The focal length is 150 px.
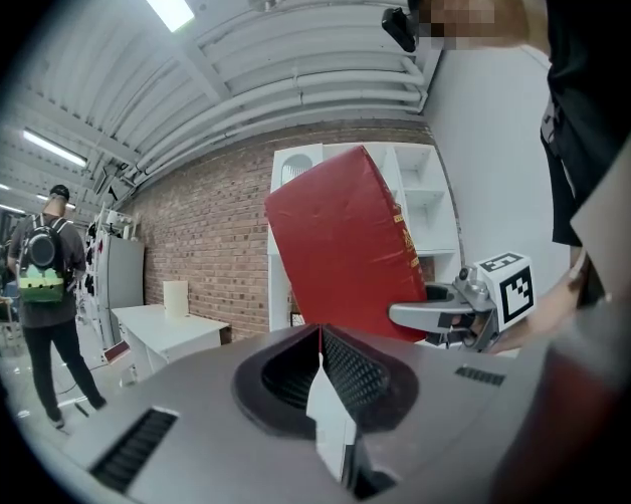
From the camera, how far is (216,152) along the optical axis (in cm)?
139.5

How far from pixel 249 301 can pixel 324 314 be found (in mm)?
1070

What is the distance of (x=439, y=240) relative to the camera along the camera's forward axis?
0.749 meters

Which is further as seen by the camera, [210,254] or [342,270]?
[210,254]

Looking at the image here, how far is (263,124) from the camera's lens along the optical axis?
1220 mm

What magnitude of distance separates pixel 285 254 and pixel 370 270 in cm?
12.8

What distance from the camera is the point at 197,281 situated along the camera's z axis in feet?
3.997

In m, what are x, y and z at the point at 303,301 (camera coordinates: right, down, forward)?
(-0.018, 0.077, 0.228)

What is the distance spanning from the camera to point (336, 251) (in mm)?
204

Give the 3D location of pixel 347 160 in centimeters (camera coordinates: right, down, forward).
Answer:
(4.4, -13.0, 19.3)

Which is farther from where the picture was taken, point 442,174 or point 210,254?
point 210,254

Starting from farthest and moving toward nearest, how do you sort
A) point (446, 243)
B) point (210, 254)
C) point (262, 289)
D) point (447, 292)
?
1. point (210, 254)
2. point (262, 289)
3. point (446, 243)
4. point (447, 292)

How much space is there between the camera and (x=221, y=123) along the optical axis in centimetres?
107.0

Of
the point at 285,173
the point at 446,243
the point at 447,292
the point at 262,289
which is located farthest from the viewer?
the point at 262,289

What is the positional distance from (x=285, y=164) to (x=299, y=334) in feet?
3.092

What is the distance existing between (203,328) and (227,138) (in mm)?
1883

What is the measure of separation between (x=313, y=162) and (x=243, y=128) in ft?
3.472

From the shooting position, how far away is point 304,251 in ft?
0.727

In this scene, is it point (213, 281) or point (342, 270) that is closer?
point (342, 270)

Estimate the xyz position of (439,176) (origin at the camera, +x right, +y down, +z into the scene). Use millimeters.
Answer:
(720, -442, 679)

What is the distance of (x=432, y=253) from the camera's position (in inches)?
25.09

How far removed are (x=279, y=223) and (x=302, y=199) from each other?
0.175ft

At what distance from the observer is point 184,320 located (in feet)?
3.297
